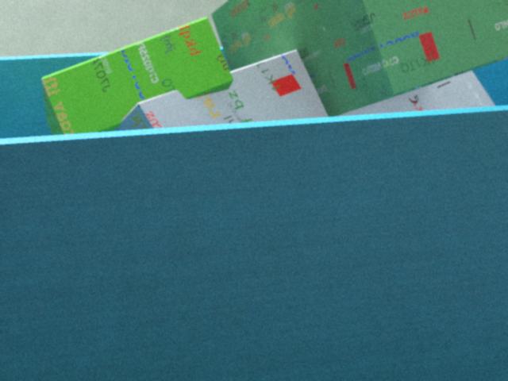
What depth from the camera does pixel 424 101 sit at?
57.3 centimetres

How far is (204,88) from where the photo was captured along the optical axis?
48.7 centimetres

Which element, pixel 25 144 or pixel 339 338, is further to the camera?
pixel 339 338

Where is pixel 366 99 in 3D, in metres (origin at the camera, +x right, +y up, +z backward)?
(0.045, 0.036, -0.485)

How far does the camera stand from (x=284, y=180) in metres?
0.40

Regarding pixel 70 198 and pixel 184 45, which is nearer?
pixel 70 198

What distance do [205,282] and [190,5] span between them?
351.9cm

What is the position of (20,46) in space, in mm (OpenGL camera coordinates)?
(-658, 406, -3427)

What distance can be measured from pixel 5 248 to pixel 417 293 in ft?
0.47

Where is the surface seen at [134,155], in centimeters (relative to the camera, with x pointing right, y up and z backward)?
(-3.8, 1.1, -38.7)

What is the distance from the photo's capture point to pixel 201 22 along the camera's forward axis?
1.609 ft

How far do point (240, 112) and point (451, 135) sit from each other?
0.362ft

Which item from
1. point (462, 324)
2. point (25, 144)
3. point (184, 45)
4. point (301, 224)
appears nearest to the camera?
point (25, 144)

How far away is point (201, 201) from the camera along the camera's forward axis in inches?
15.60

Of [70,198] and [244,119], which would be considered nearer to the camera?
[70,198]

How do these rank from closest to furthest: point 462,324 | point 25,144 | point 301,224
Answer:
point 25,144 < point 301,224 < point 462,324

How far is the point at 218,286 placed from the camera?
1.325ft

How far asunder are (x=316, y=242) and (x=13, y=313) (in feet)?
0.34

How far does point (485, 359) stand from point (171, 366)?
4.60 inches

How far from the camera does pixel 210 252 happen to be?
0.40 m

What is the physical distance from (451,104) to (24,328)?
273 millimetres

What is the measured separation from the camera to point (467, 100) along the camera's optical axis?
594mm

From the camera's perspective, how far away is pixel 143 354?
1.315 feet
